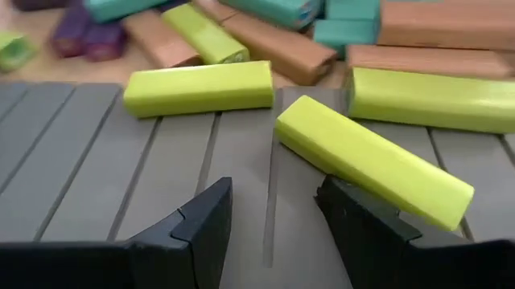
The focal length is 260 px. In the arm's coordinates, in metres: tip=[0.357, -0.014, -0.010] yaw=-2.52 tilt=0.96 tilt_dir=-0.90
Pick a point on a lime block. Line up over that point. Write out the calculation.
Lime block: at (374, 160)
Spot straight below the gripper: (282, 193)
Gap right in the picture ≈ 0.035 m
Gap up in the picture ≈ 0.004 m
Picture right, in the arm's axes = (cos(yaw), sin(yaw)) = (cos(-2.52), sin(-2.52)) = (-0.813, -0.582)
Picture up, in the arm's axes = (-sin(yaw), cos(yaw)) = (0.582, -0.813)
Move = gap right × picture right + gap up × picture up = 0.035 × (-0.813, -0.582) + 0.004 × (0.582, -0.813) = (-0.026, -0.024) m
New position = tip + move = (0.357, -0.014) + (-0.026, -0.024) = (0.331, -0.038) m
Distance to move = √((-0.026)² + (-0.024)²) = 0.035 m
Already lined up (within 0.02 m)? 0.035 ≥ 0.02, so no
